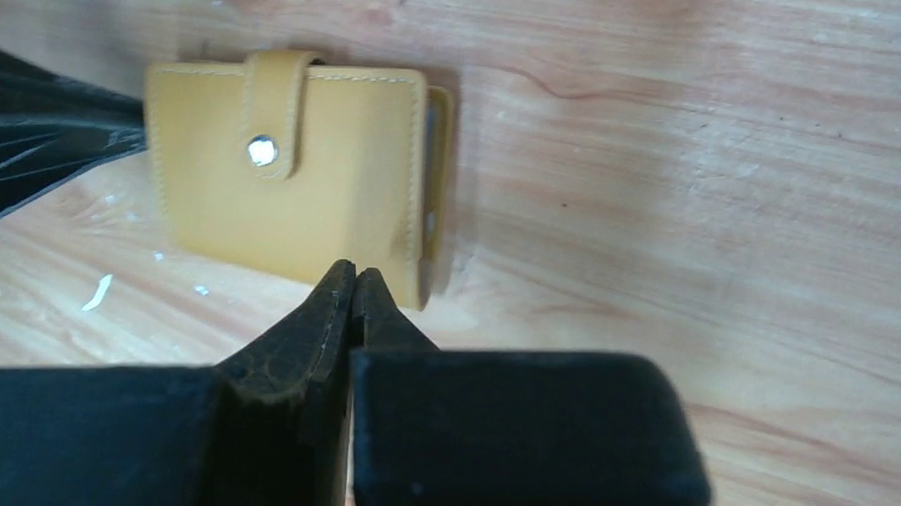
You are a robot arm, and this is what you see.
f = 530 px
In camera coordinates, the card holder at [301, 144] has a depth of 167 mm.
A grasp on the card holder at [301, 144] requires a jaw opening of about 77 mm.
